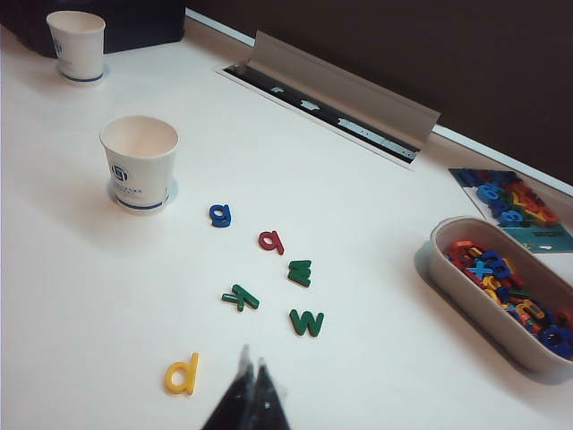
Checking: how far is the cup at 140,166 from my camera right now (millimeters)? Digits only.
380

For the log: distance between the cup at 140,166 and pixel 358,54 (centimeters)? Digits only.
48.4

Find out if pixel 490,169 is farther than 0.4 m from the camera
yes

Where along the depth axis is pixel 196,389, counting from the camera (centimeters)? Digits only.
31.6

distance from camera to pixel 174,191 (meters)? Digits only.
0.473

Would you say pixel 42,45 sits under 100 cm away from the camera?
yes

